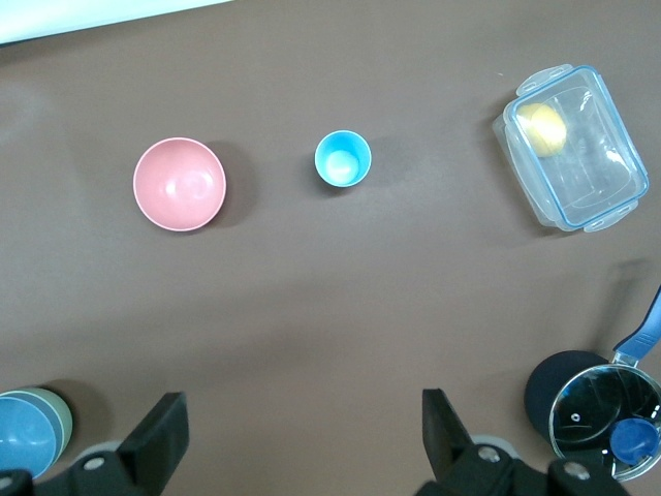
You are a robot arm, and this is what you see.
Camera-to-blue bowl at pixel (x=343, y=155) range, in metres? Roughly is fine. 0.61 m
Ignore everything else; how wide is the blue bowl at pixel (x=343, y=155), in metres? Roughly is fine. 0.08 m
